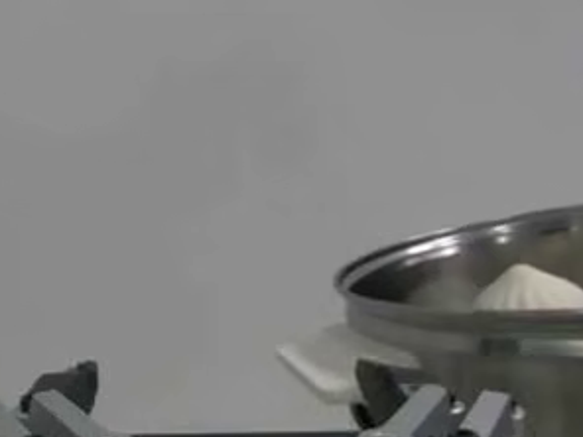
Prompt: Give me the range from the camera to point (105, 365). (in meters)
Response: 0.615m

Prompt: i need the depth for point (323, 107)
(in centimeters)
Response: 66.2cm

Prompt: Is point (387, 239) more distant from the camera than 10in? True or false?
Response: true

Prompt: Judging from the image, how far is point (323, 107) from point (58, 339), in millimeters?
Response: 349mm

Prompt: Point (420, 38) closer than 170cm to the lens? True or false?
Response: true

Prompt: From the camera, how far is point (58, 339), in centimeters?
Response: 60.1cm

